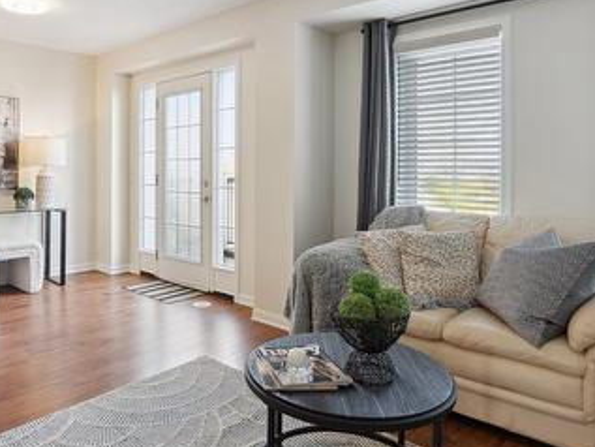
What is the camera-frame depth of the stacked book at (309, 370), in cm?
162.5
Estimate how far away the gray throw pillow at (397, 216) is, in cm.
306.4
